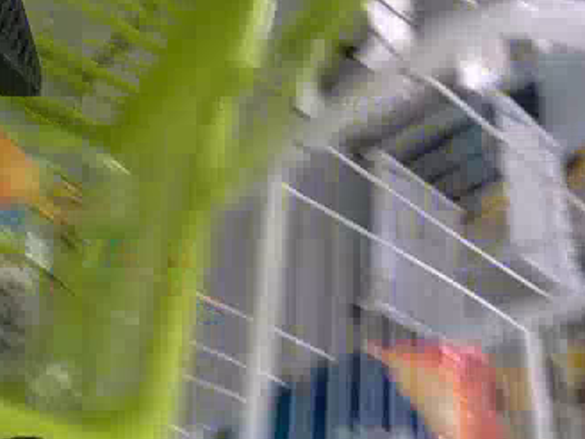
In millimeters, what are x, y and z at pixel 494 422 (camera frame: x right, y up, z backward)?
(134, -134, -453)

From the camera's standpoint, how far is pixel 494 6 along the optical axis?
316mm

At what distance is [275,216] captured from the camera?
0.40 m

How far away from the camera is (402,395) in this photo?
45.0cm

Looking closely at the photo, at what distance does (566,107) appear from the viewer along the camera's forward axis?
2.17 metres

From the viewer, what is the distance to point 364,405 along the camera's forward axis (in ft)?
1.48

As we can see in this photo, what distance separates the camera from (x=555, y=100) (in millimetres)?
2214

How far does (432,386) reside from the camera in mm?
454

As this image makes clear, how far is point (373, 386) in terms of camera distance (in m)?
0.46

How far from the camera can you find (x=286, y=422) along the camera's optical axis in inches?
18.80

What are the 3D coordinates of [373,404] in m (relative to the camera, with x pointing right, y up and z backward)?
(0.053, -0.121, -0.450)
